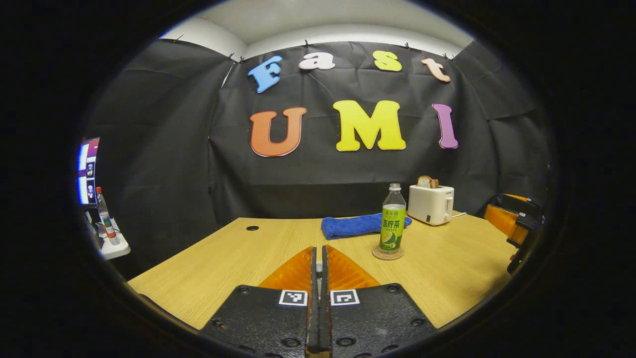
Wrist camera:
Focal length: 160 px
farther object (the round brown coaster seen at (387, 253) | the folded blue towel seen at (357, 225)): the folded blue towel
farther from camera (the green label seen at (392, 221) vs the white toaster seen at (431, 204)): the white toaster
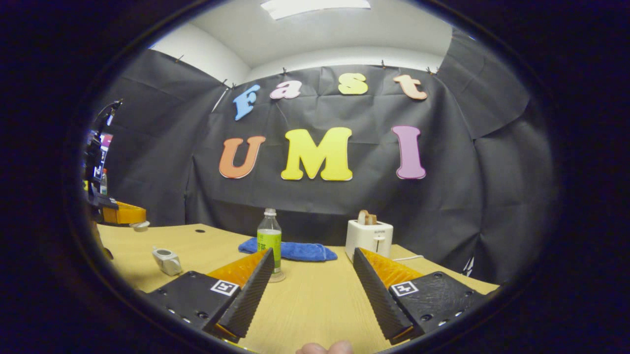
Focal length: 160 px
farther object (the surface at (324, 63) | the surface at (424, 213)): the surface at (324, 63)
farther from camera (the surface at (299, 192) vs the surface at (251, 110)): the surface at (251, 110)
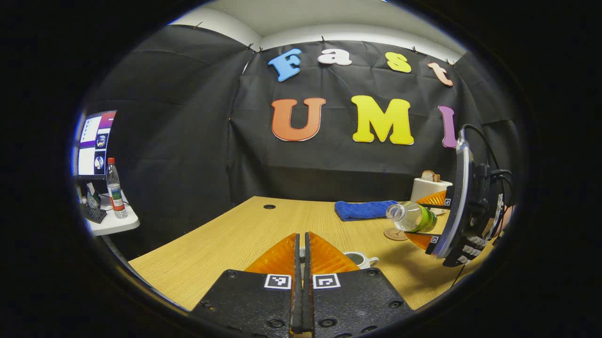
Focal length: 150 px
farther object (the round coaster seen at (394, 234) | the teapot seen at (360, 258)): the round coaster
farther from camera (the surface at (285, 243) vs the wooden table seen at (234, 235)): the wooden table seen at (234, 235)
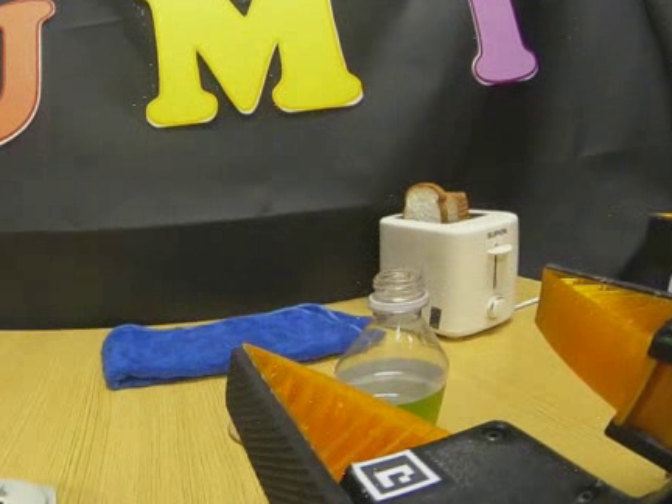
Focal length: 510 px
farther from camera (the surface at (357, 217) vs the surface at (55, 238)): the surface at (357, 217)
